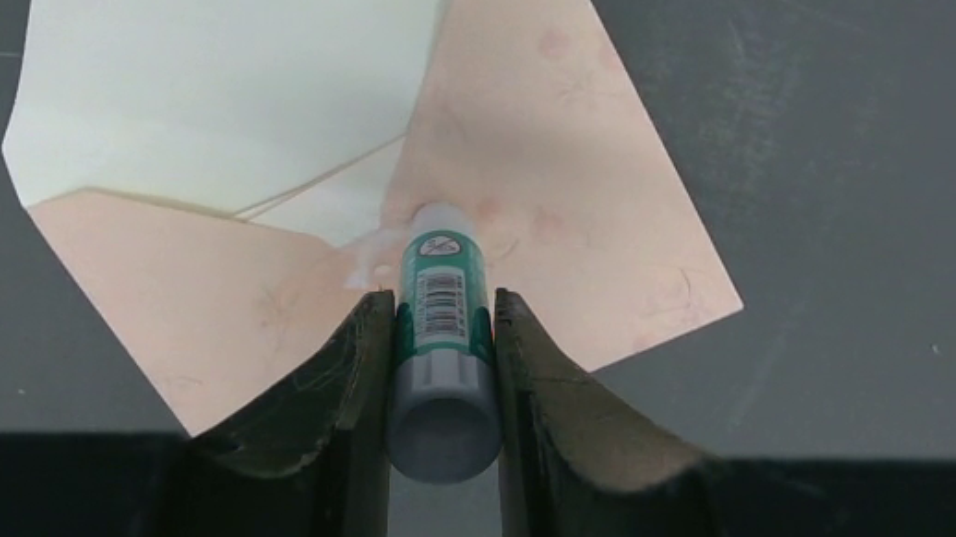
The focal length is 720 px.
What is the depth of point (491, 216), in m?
0.184
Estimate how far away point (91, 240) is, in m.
0.205
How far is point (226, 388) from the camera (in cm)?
21.3
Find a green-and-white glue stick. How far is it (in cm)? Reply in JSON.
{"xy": [445, 416], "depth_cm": 12.5}
